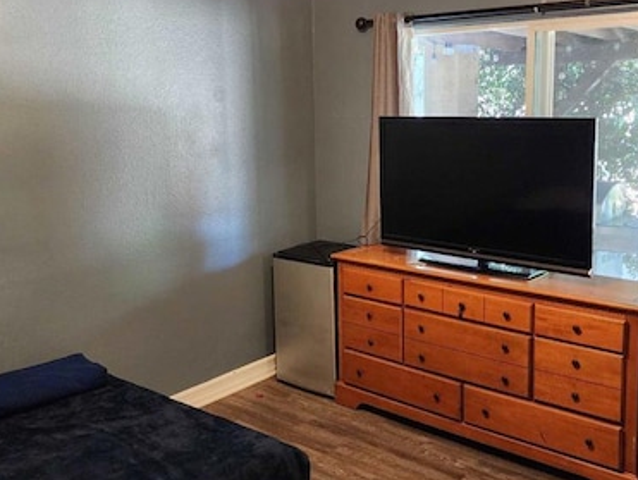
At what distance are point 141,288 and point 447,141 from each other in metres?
1.68

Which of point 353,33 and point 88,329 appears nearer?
point 88,329

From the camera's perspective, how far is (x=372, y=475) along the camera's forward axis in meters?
3.22

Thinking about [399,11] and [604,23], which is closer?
[604,23]

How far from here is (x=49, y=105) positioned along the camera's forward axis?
3125 millimetres

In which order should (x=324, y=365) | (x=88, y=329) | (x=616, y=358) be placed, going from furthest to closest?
1. (x=324, y=365)
2. (x=88, y=329)
3. (x=616, y=358)

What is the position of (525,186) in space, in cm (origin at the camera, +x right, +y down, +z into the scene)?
(93, -24, 322)

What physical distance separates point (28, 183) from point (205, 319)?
1260 mm

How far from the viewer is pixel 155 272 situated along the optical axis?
12.0 feet

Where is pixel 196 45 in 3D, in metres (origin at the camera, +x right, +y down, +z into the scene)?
(-0.64, -1.02, 3.69)

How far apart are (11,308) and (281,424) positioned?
4.74 feet

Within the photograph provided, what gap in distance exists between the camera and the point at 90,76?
128 inches

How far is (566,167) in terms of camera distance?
3.08 metres

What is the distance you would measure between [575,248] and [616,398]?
0.63 meters

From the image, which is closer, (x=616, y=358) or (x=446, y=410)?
(x=616, y=358)

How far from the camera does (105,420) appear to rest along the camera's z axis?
108 inches

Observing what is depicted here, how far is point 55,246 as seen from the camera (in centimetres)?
323

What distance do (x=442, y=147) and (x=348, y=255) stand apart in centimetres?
77

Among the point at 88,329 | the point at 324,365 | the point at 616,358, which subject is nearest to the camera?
the point at 616,358

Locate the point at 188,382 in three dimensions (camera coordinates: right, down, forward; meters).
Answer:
(-0.71, 0.77, 3.91)

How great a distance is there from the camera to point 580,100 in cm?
349

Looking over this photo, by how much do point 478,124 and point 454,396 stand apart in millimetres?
1284

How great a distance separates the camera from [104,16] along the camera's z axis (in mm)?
3270
